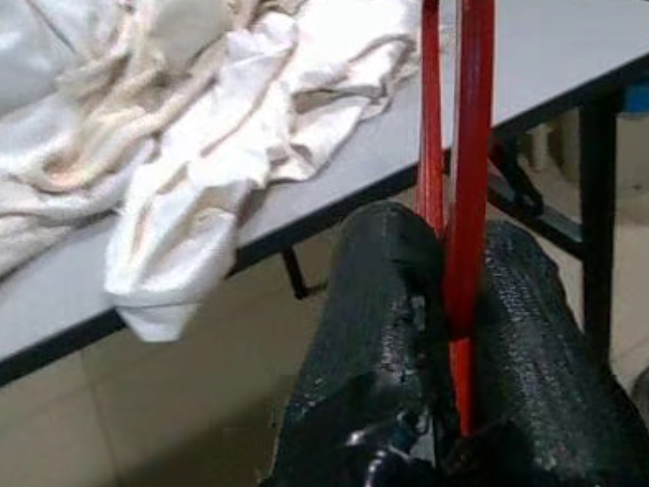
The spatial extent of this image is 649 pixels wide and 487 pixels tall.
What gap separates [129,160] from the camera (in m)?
0.421

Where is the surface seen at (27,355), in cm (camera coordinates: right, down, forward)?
(-13.8, 5.1, 33.2)

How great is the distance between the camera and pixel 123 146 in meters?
0.419

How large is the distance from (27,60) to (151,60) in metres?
0.075

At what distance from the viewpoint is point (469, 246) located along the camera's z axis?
0.073 meters

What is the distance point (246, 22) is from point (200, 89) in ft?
0.211

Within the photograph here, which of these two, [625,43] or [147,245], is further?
[625,43]

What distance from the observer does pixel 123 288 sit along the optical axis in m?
0.330

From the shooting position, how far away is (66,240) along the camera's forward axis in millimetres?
399

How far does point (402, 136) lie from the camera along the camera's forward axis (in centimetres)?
41.6

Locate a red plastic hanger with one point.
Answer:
(468,42)

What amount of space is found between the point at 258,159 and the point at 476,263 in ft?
1.065

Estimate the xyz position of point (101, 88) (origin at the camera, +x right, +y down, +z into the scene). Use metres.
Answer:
(-0.146, -0.103, 0.447)

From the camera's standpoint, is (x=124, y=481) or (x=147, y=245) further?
(x=124, y=481)

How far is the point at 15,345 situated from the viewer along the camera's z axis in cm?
33.4

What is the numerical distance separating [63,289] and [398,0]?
1.051 feet

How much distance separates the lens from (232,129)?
0.417 meters

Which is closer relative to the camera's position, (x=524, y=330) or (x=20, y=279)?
(x=524, y=330)
